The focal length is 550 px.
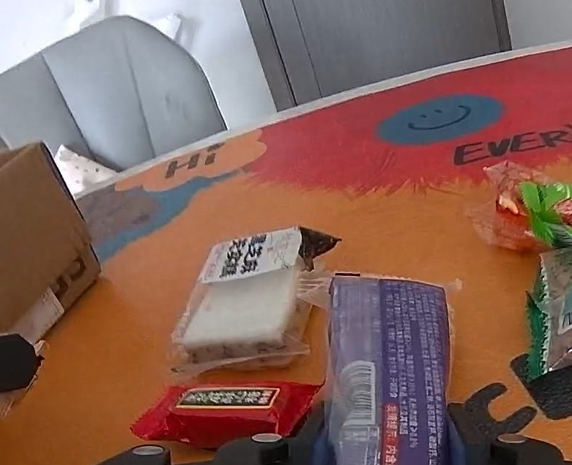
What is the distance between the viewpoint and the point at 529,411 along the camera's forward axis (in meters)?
0.161

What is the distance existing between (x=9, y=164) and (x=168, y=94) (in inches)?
27.03

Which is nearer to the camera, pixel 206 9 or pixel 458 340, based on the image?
pixel 458 340

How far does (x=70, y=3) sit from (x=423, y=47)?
1.288 meters

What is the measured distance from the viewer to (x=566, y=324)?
0.163 metres

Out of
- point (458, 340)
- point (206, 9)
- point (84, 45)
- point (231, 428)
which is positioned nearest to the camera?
point (231, 428)

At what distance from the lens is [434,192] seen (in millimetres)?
302

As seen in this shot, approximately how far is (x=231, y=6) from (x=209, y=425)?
1.821 meters

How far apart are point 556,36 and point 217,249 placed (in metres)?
1.488

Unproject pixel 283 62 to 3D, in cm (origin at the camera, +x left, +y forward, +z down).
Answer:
(2.5, 188.0, -59.9)

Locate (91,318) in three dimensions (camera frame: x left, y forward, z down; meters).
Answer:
(0.121, 0.320, 0.050)

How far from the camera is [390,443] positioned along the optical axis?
111 mm

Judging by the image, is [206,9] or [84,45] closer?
[84,45]

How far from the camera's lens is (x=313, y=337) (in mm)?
227

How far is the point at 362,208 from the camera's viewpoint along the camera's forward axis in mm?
314

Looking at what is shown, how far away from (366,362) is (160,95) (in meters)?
0.903

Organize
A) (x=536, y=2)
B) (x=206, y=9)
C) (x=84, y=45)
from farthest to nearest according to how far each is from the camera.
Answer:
(x=206, y=9) → (x=536, y=2) → (x=84, y=45)

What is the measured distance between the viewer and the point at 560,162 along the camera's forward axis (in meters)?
0.285

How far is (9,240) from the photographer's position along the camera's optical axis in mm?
292

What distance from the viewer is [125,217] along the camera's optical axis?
1.433 feet

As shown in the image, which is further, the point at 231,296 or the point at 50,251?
the point at 50,251

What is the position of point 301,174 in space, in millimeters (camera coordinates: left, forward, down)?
(-10, 384, -40)

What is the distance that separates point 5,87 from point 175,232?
0.730 metres
